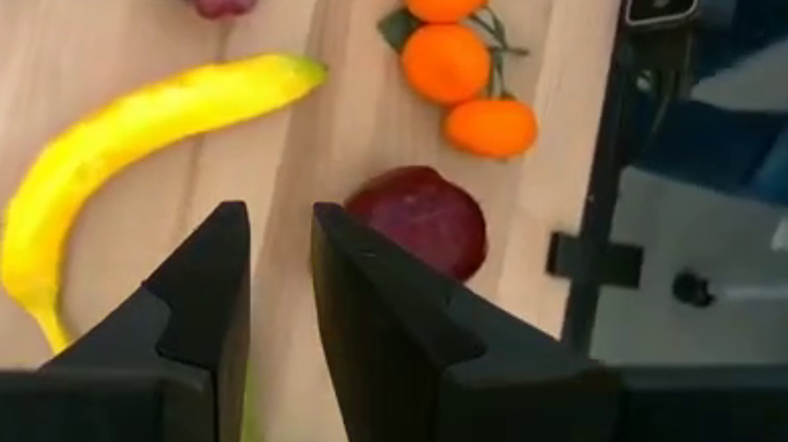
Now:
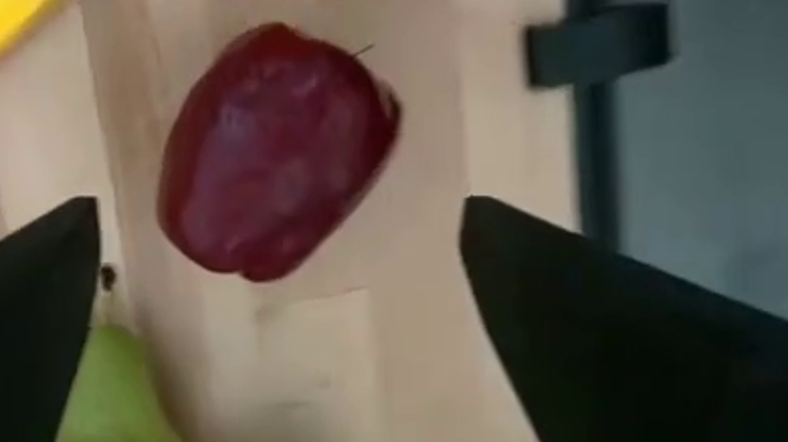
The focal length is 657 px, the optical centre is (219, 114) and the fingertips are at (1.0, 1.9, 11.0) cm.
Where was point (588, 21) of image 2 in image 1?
[594, 241]
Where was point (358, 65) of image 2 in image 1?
[479, 212]
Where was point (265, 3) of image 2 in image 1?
[405, 154]
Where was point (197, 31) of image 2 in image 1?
[357, 154]
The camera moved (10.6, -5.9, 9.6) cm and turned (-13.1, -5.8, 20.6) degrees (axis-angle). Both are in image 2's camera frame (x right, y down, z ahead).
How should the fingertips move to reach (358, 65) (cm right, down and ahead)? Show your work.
In image 1: (479, 212)
Lens distortion: small
Corrected for the turn = (479, 212) rotated by (13.1, 5.8, -20.6) degrees = (553, -51)
Shift in x = 553 - 358 = 195 px
Pixels from centre = 553 - 219 = 334 px
Depth = (focal length * move right - pixels from centre * move ahead) / shift = (657 * 10.6 - 334 * 9.6) / 195 = (6964.2 - 3206.4) / 195 = 3757.8 / 195 = 19.3 cm
Right of the camera = (x - centre x) * depth / focal length = (358 - 219) * 19.3 / 657 = 4.1 cm
Down from the camera = (y - centre y) * depth / focal length = (65 - 114) * 19.3 / 657 = -1.4 cm
Offset = (right, down, depth) - fingertips = (4.1, -1.4, 19.3) - (1.0, 1.9, 11.0) = (3.1, -3.3, 8.3) cm
Would closing now pinch that exact spot? no
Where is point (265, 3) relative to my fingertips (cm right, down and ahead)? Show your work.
In image 1: (405, 154)
Lens distortion: small
Corrected for the turn = (405, 154) rotated by (13.1, 5.8, -20.6) degrees = (458, -81)
Shift in x = 458 - 265 = 193 px
Pixels from centre = 458 - 219 = 239 px
Depth = (focal length * move right - pixels from centre * move ahead) / shift = (657 * 10.6 - 239 * 9.6) / 193 = (6964.2 - 2294.4) / 193 = 4669.8 / 193 = 24.2 cm
Right of the camera = (x - centre x) * depth / focal length = (265 - 219) * 24.2 / 657 = 1.7 cm
Down from the camera = (y - centre y) * depth / focal length = (3 - 114) * 24.2 / 657 = -4.1 cm
Offset = (right, down, depth) - fingertips = (1.7, -4.1, 24.2) - (1.0, 1.9, 11.0) = (0.7, -6.0, 13.2) cm
Would closing now pinch that exact spot? no
